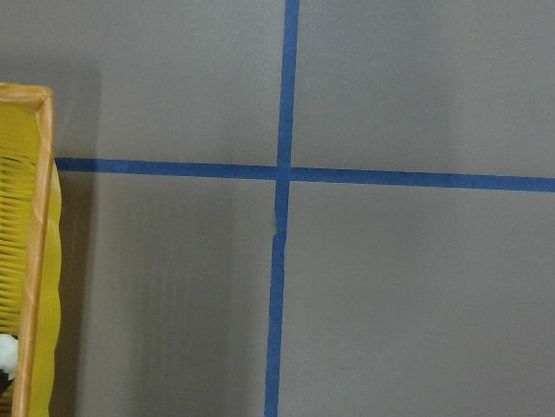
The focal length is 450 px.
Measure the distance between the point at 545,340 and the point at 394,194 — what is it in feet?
0.491

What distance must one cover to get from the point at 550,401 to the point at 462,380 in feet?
0.210

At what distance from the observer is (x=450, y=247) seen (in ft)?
1.053

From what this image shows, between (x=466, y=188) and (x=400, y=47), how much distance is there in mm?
113

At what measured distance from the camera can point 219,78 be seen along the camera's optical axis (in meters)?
0.333

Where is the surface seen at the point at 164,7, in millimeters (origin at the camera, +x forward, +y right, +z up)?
(337, -85, 151)

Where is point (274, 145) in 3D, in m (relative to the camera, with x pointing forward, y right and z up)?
(0.330, -0.002, 0.046)

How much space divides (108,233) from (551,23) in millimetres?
359

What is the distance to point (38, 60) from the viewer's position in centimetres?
34.2

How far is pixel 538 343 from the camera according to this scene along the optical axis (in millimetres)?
316

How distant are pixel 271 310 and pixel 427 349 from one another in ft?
0.382

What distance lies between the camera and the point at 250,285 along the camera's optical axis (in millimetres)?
329

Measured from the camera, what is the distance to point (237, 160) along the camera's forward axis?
331 mm

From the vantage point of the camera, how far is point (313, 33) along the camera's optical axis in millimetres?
329

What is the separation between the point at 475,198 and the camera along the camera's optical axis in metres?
0.320

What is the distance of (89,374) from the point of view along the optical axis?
0.334 m

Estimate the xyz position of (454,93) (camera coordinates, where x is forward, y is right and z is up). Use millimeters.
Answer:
(322, 129, 84)

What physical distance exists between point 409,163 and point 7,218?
0.975 ft
